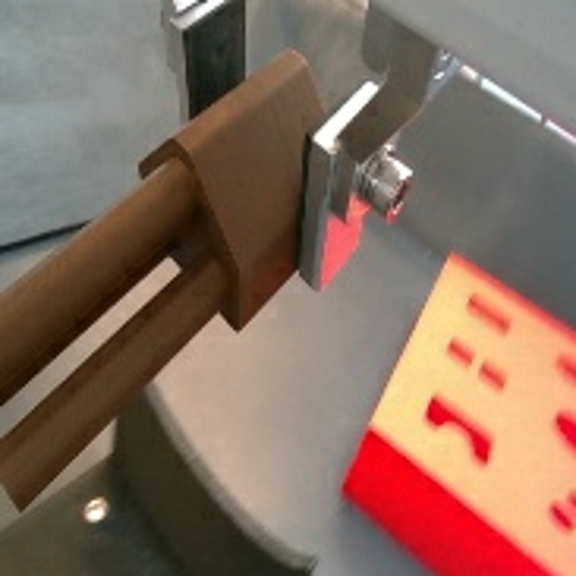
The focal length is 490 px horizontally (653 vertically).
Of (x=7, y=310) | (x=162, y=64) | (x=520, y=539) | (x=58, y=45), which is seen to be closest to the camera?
(x=7, y=310)

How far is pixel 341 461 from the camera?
13.31 inches

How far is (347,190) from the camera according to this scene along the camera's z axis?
0.378ft

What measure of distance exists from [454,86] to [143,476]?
1.528 ft

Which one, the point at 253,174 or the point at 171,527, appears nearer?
the point at 253,174

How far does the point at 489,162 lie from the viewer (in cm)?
54.5

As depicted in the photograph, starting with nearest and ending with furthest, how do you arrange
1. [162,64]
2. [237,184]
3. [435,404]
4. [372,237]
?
[237,184] → [435,404] → [162,64] → [372,237]

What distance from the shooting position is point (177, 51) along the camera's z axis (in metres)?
0.134

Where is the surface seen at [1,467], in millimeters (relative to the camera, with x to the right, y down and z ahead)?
(-58, 27, 94)

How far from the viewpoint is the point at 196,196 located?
0.115 metres

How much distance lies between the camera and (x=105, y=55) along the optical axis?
0.436 metres

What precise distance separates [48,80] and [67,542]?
29.1 centimetres

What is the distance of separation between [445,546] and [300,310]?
0.190 m

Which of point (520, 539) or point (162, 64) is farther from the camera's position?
point (162, 64)

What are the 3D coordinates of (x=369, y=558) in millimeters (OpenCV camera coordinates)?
(48, 121, 296)

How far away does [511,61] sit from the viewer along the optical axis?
69 mm

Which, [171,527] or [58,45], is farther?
[58,45]

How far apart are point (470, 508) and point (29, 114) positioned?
14.84 inches

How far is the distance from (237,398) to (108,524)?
11.8 centimetres

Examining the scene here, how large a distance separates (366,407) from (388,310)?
0.393ft

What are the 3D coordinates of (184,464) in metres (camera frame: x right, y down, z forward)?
(-0.049, 0.062, 0.226)

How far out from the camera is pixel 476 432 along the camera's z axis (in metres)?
0.327

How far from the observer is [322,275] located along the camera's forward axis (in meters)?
0.132
